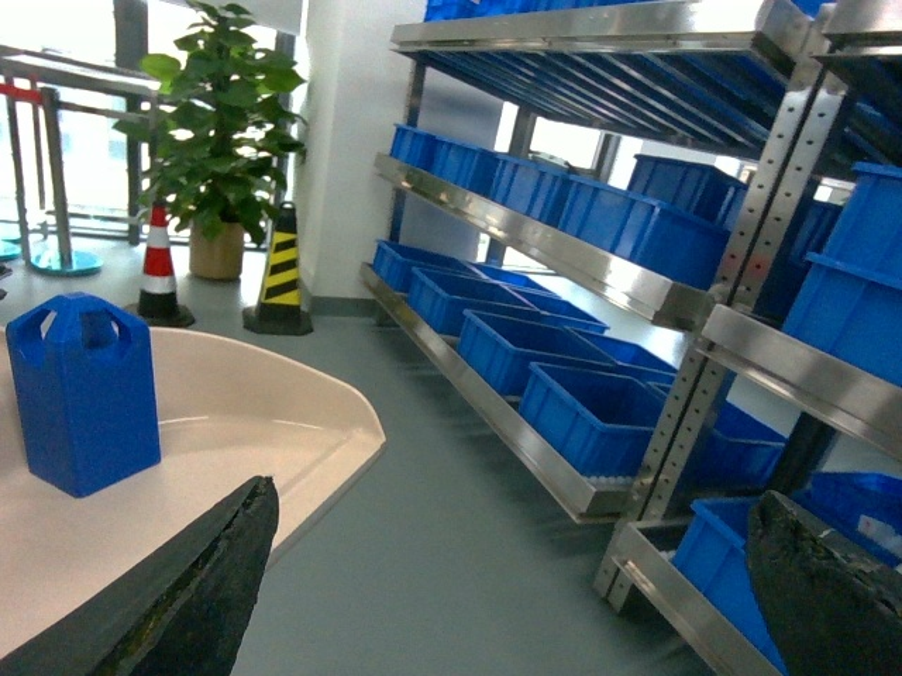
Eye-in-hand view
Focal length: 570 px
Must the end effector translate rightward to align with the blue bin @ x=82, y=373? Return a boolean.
False
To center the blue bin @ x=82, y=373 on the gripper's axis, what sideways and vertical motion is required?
Shift 7.3 inches left and 2.7 inches down.
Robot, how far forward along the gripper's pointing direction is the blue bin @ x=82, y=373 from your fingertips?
About 5.5 inches along the axis.
